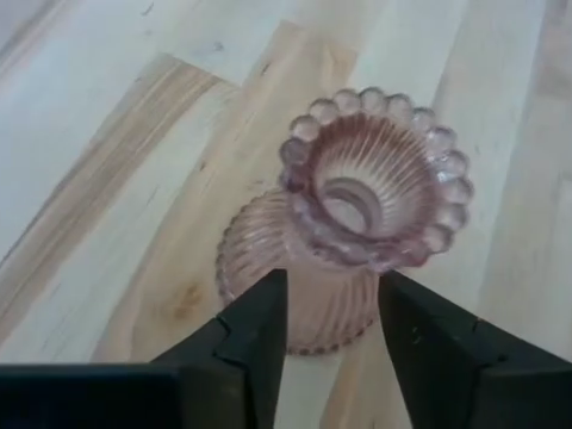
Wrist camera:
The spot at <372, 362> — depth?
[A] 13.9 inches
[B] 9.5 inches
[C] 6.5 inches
[C]
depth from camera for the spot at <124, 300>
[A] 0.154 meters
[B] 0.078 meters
[A]
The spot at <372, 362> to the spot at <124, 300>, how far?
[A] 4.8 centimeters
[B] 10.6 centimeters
[B]
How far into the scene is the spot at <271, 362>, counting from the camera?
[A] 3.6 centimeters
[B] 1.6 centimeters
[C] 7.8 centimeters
[C]
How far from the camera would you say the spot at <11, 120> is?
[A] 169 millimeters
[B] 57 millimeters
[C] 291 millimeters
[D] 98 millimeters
[A]
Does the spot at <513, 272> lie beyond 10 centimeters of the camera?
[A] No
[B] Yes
[B]
